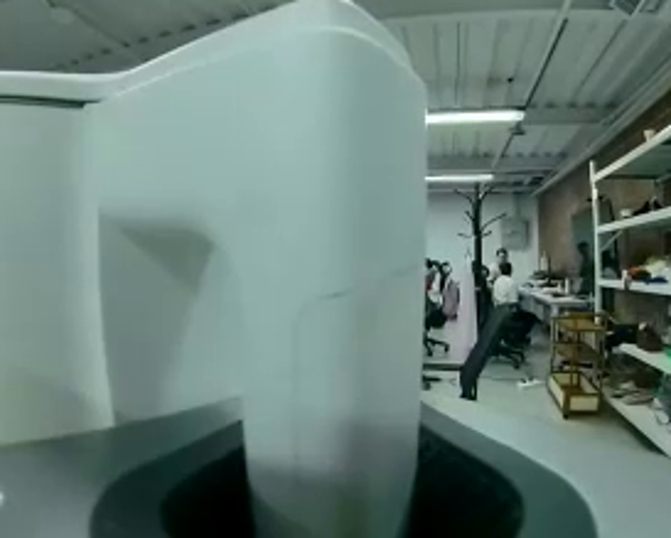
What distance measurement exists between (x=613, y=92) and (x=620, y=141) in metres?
0.565

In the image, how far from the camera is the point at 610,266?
290.4 centimetres

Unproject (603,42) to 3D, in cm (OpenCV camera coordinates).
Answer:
(222.2, -180.8, 229.2)

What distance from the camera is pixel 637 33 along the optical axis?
2.054m

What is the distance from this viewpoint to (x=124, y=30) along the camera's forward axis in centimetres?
252.8

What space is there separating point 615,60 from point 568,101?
3.194 ft

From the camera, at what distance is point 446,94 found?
3.616 metres

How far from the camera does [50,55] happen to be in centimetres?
281.3

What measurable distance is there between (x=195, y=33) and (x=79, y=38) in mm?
1178

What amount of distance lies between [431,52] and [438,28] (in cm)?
35.8

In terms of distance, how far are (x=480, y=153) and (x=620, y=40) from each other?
108.61 inches

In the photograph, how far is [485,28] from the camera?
7.794 ft

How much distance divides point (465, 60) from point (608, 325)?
2.588 metres

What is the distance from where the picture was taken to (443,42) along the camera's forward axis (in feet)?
8.742

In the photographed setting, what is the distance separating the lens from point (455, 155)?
16.495ft

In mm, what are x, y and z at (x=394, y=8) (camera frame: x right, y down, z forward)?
(382, -1716, 2082)

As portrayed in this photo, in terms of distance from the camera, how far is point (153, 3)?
2214mm

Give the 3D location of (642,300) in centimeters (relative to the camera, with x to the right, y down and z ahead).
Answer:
(276.3, 37.4, 280.2)
